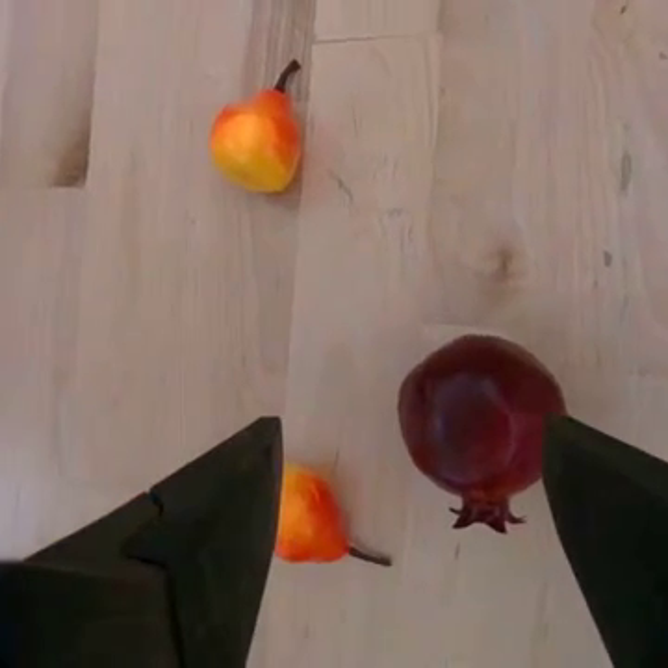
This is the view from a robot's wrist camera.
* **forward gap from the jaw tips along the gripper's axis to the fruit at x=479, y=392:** 1.9 inches
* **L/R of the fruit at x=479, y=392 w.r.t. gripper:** right
